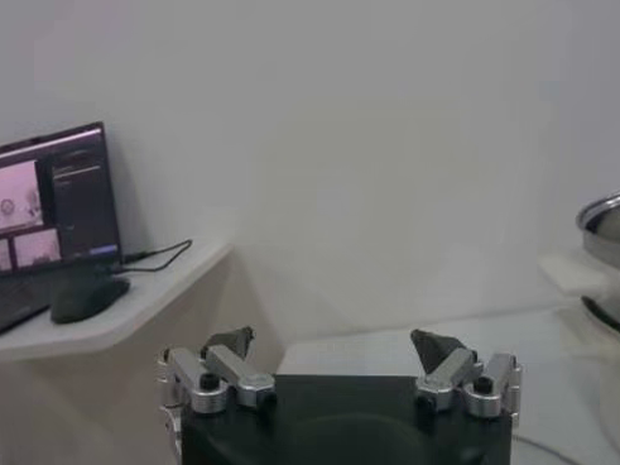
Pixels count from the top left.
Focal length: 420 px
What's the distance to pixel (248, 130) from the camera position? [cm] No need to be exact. Approx. 70 centimetres.
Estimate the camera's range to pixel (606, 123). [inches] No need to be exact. Approx. 23 inches.
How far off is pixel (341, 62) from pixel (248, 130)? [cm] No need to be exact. Approx. 19 centimetres.
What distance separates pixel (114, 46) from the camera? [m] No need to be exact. Approx. 0.72 metres.
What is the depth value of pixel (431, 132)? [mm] Approx. 646 millimetres.
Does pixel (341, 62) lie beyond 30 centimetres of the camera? Yes.
